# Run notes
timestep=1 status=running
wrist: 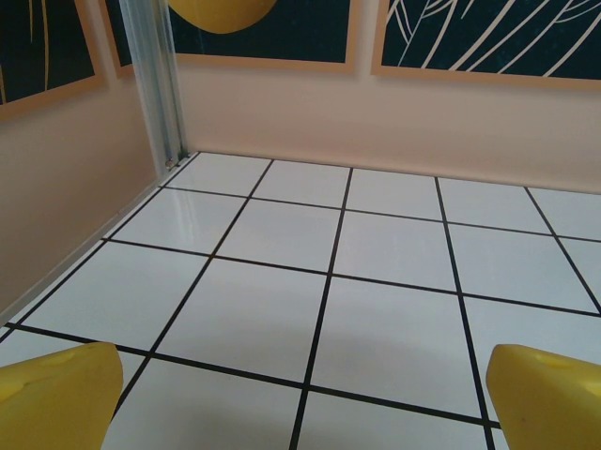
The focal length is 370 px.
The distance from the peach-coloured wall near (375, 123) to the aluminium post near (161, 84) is 27.4 cm.
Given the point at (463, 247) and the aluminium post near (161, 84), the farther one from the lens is the aluminium post near (161, 84).
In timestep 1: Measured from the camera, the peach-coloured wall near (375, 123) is 46.2 cm away.
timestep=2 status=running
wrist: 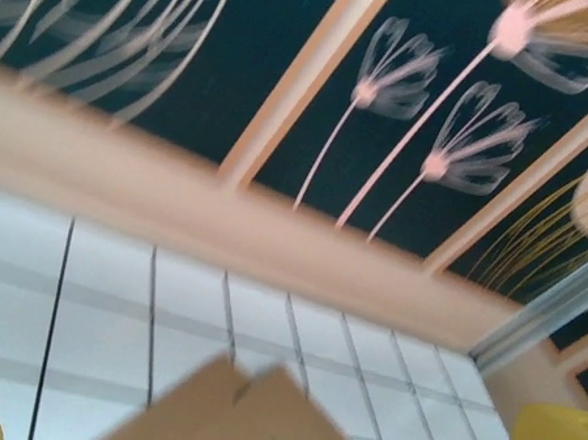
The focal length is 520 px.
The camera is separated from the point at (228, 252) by 68.2 cm.
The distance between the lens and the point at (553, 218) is 76.8 cm.
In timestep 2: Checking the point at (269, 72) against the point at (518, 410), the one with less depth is the point at (269, 72).
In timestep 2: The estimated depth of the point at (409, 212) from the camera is 70.8 cm.
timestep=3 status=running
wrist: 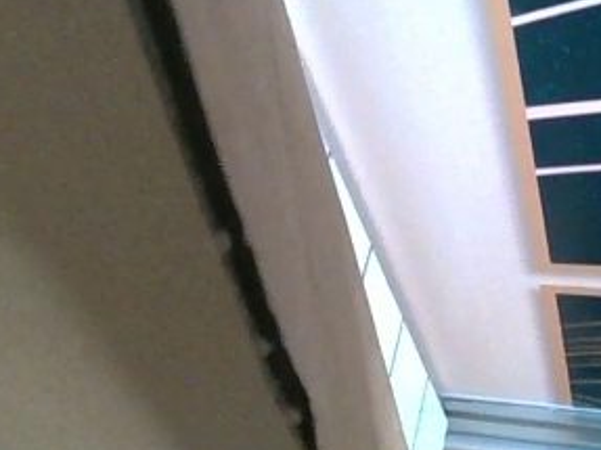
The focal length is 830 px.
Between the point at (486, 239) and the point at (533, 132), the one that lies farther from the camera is the point at (486, 239).
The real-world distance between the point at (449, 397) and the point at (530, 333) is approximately 17.0 cm.
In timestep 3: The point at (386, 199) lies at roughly 59.3 cm from the camera.
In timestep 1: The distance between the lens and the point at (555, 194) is 41.0 cm.
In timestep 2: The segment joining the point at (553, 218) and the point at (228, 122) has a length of 49.7 cm.
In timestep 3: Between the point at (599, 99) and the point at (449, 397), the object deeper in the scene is the point at (449, 397).
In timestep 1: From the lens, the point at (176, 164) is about 50.1 cm away.
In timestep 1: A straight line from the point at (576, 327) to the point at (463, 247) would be 10.0 cm long.
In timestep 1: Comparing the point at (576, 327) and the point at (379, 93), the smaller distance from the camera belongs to the point at (576, 327).
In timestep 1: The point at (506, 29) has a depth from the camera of 38.2 cm.
